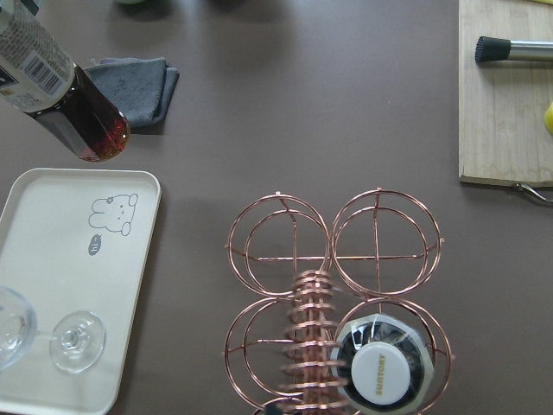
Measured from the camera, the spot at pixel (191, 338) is 18.2 in away.
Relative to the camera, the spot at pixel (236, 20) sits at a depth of 25.2 in.
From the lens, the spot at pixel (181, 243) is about 20.0 in away.
